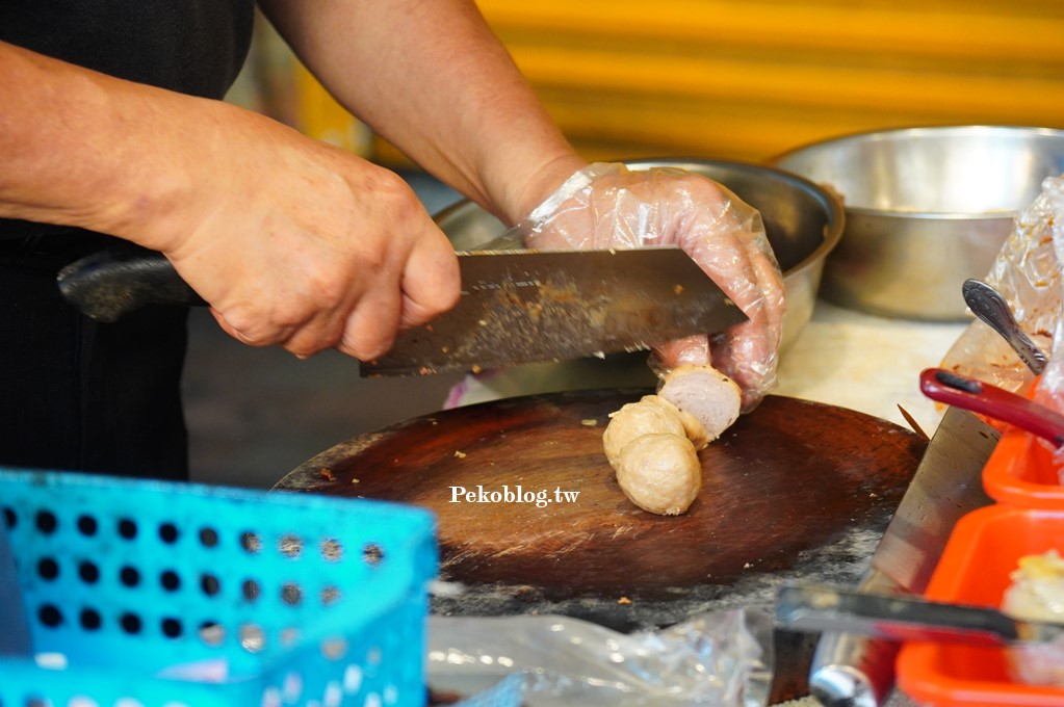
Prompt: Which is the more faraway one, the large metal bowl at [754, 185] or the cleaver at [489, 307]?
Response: The large metal bowl is the farther one.

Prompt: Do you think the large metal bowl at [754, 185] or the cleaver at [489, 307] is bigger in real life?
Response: the cleaver

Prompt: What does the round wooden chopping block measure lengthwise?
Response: 11.0 inches end to end.

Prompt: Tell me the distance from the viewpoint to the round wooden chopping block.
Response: Approximately 30.4 inches.

